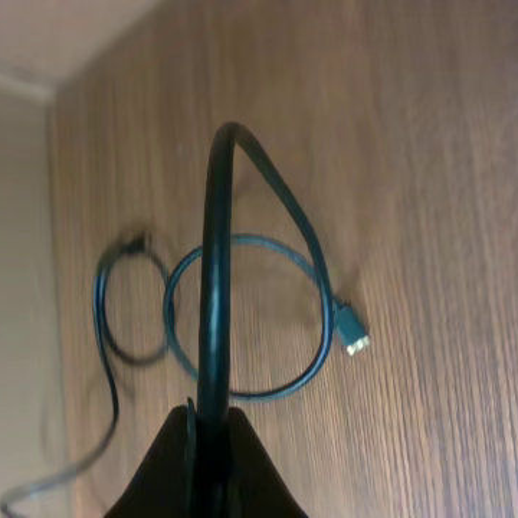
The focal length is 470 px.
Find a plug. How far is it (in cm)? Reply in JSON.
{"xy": [350, 328], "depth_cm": 27.6}
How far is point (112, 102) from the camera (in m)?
0.463
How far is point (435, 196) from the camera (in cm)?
24.7
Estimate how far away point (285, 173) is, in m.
0.315
